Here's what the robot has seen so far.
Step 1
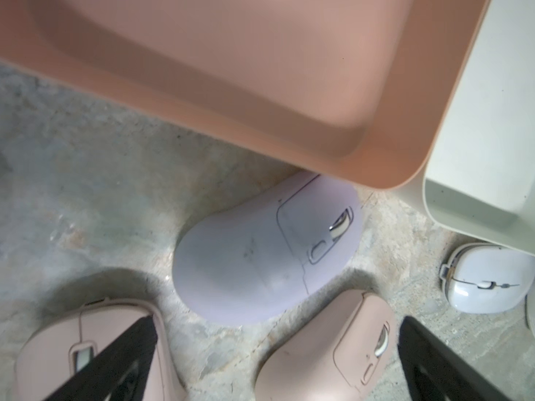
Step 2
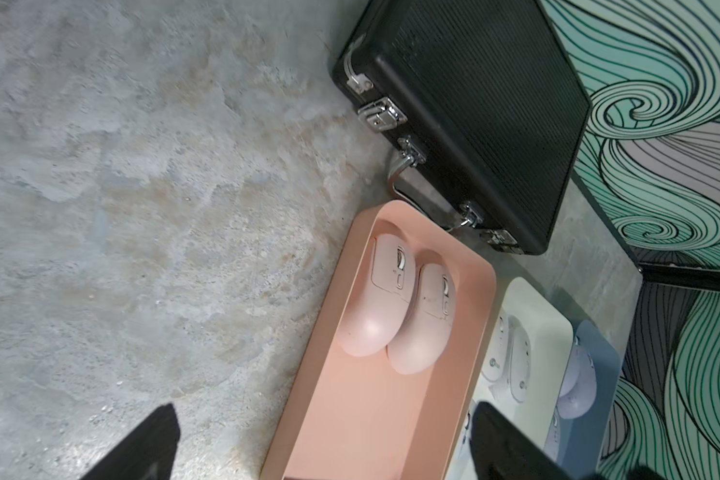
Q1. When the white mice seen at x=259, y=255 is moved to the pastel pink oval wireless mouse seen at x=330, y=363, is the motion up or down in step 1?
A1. down

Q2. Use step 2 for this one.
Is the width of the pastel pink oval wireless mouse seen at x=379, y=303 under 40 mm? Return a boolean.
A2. false

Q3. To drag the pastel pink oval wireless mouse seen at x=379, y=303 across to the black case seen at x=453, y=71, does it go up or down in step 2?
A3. up

